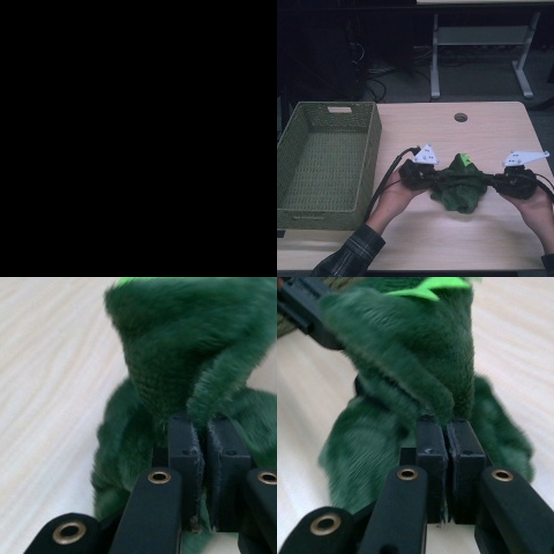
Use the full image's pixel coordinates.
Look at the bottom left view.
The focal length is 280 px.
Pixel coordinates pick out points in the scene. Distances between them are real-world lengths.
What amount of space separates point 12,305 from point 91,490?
0.252 meters

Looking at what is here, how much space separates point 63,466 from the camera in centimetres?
21.2

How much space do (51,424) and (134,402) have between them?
0.112 meters

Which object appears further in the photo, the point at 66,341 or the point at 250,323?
the point at 66,341

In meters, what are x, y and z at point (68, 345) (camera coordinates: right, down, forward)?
(-0.070, -0.071, 0.290)

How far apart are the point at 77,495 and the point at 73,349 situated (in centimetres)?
15.3

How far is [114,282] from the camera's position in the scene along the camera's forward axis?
35.3 cm

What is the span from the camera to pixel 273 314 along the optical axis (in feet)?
0.276

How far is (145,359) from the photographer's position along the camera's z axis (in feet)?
0.332

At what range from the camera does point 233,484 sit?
76 mm

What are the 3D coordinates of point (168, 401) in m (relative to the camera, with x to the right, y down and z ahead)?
(0.013, -0.006, 0.111)

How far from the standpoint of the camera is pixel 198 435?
96mm

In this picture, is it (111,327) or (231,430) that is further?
(111,327)

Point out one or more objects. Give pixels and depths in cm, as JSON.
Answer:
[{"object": "fur", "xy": [189, 372], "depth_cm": 9.8}]

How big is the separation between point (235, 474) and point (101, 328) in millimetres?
261

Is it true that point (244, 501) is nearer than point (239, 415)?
Yes

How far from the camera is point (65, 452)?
0.218 meters

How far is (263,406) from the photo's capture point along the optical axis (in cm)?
13.9
